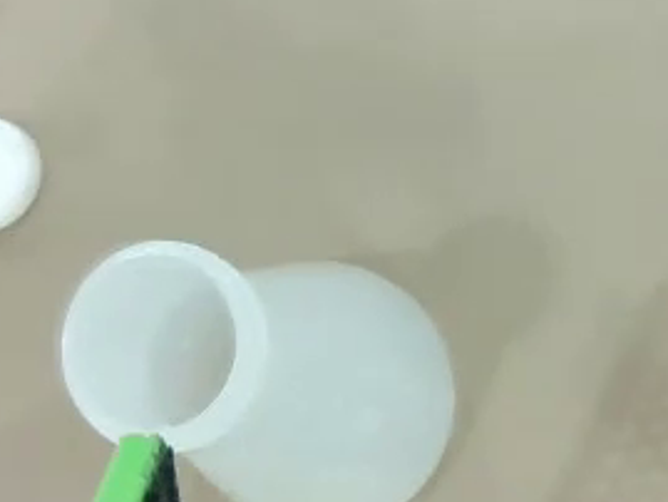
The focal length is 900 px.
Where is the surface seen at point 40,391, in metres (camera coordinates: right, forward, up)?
(-0.131, 0.384, -0.063)

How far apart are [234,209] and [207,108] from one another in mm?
50

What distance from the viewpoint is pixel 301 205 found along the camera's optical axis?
14.82 inches

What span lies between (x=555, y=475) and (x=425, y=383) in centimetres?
6.3

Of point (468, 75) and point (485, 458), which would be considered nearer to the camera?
point (485, 458)

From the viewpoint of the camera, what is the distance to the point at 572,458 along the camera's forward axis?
0.33m

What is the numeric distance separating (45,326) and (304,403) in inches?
8.00

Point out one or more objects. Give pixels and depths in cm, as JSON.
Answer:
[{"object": "frosted flask", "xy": [276, 398], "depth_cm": 20.6}]

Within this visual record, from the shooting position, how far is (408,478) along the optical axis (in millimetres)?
324

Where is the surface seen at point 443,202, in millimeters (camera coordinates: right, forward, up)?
(44, 364, 20)

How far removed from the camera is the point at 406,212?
14.42 inches

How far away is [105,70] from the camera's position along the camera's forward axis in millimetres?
413

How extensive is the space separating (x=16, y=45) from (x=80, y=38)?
38 mm

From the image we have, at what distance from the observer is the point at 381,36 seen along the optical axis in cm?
38.6

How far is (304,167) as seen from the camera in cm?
38.0

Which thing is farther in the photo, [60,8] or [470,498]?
[60,8]

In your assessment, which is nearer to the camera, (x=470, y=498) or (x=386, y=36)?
(x=470, y=498)

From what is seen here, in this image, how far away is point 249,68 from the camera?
15.62 inches
